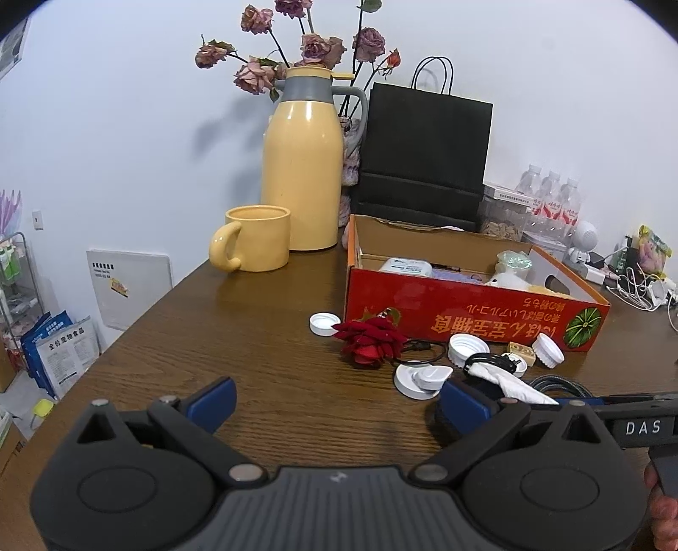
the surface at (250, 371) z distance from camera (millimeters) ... 253
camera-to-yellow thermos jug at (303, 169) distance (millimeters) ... 451
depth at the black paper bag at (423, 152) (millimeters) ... 565
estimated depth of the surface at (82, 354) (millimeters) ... 975
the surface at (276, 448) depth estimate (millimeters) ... 190
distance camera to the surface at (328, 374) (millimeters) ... 260
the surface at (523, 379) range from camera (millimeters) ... 264
